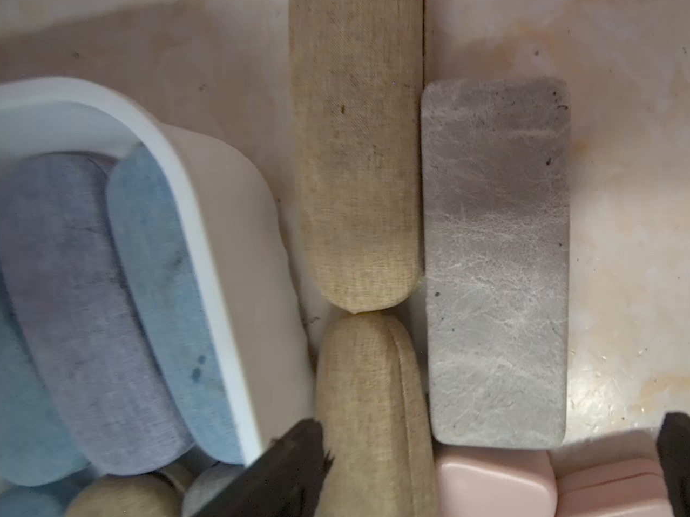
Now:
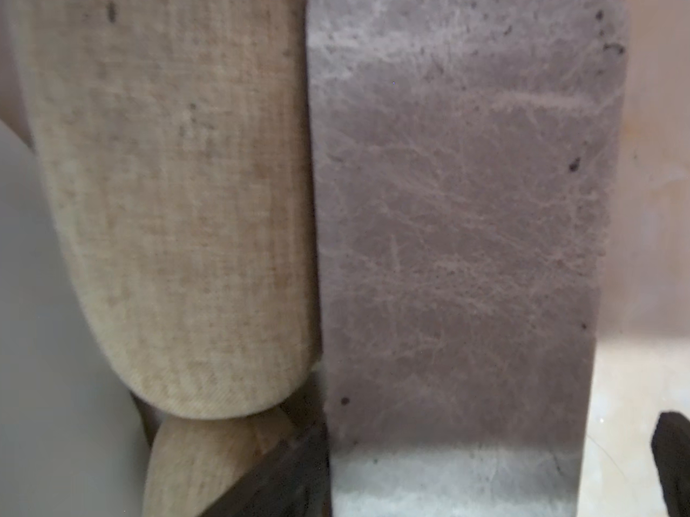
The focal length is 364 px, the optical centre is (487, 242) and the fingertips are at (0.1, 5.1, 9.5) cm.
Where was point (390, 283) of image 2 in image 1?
[460, 227]
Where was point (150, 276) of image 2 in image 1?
[348, 227]
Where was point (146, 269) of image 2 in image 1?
[346, 224]
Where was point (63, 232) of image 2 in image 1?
[306, 210]
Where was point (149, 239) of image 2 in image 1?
[349, 209]
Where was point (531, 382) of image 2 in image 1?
[535, 277]
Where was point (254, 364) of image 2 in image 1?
[392, 273]
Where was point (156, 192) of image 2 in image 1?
[355, 186]
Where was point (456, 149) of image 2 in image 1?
[491, 158]
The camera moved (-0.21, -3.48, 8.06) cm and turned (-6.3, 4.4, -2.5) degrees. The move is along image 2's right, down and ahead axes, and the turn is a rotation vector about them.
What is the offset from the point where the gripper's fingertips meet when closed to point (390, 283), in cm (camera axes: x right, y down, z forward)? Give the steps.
In image 1: (460, 227)
Lens distortion: small
With the camera's turn undone = (460, 227) rotated by (6.3, -4.4, 2.5) degrees = (433, 184)
Disparity in y = 184 - 283 = -99 px
Pixels from centre = 184 - 242 = -58 px
Depth = (focal length × move down - pixels from centre × move ahead) / disparity = (364 × (-3.48) - (-58) × 8.06) / (-99) = (-1266.72 - (-467.48)) / (-99) = -799.24 / (-99) = 8.1 cm
Right of the camera = (x - centre x) × depth / focal length = (390 - 487) × 8.1 / 364 = -2.2 cm
Down from the camera = (y - centre y) × depth / focal length = (283 - 242) × 8.1 / 364 = 0.9 cm
Offset = (right, down, depth) - fingertips = (-2.2, 0.9, 8.1) - (0.1, 5.1, 9.5) = (-2.3, -4.2, -1.4) cm
Would the fingertips close on that exact spot? no
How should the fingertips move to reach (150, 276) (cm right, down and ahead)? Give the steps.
In image 1: (348, 227)
Lens distortion: small
With the camera's turn undone = (348, 227) rotated by (6.3, -4.4, 2.5) degrees = (315, 178)
Disparity in x = 315 - 150 = 165 px
Pixels from centre = 315 - 487 = -172 px
Depth = (focal length × move right - pixels from centre × move ahead) / disparity = (364 × (-0.21) - (-172) × 8.06) / 165 = (-76.44 - (-1386.32)) / 165 = 1309.88 / 165 = 7.9 cm
Right of the camera = (x - centre x) × depth / focal length = (150 - 487) × 7.9 / 364 = -7.3 cm
Down from the camera = (y - centre y) × depth / focal length = (276 - 242) × 7.9 / 364 = 0.7 cm
Offset = (right, down, depth) - fingertips = (-7.3, 0.7, 7.9) - (0.1, 5.1, 9.5) = (-7.4, -4.4, -1.6) cm
Would the fingertips close on that exact spot? no
